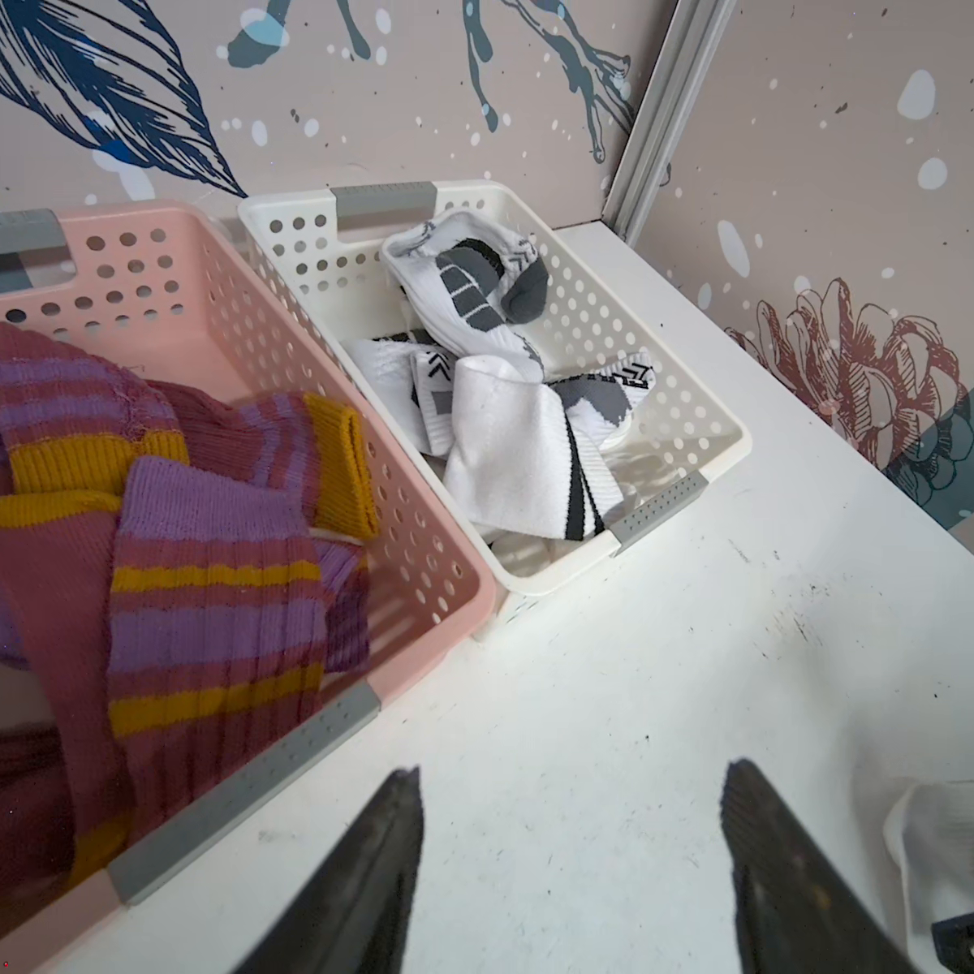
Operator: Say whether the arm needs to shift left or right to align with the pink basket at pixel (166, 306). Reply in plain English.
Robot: The lateral correction needed for the pink basket at pixel (166, 306) is to the left.
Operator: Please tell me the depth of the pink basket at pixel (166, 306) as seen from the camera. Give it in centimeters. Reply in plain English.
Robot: The range from the camera to the pink basket at pixel (166, 306) is 33.9 centimetres.
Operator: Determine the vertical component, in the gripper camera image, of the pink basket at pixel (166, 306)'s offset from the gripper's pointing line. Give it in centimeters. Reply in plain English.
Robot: From the hand camera's perspective, the pink basket at pixel (166, 306) is offset from the gripper centerline by 2.3 centimetres up.
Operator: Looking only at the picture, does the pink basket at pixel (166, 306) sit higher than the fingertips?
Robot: Yes.
